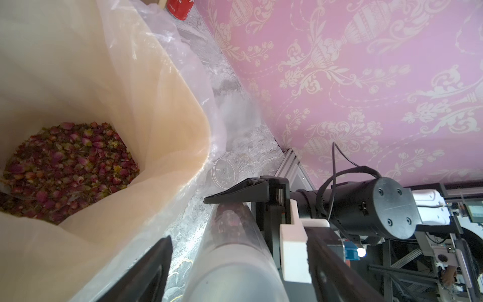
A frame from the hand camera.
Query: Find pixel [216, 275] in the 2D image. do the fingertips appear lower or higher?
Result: higher
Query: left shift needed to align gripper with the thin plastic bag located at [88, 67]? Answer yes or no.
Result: yes
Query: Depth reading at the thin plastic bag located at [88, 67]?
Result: 21.5 centimeters
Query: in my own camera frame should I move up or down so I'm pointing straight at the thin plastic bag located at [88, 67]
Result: up
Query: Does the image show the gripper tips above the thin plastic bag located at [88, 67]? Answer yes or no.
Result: no
